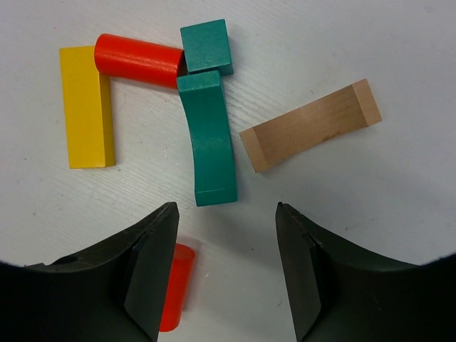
Looking at the teal curved block seen at 200,89, how wide is it, in centimeters? 2.4 cm or so.
What is the maximum extent of the teal curved block seen at 200,89, in centimeters? Somewhere around 7.4 cm.
How wide is the red cylinder seen at 122,57 from the gripper's point of view, in centimeters? roughly 2.2 cm
What's the z-distance of the teal curved block seen at 200,89 from the camera, in centimeters? Its depth is about 15.5 cm.
How far should the jaws open to grab the teal cube seen at 204,40, in centimeters? It's about 2.5 cm across.
Before I do anything, I need to know how wide the yellow bar is. Answer in centimeters. I'd say 2.7 cm.
Based on this photo, what's the distance between the teal curved block seen at 200,89 and the teal cube seen at 204,40, in centimeters? I'd say 2.6 cm.
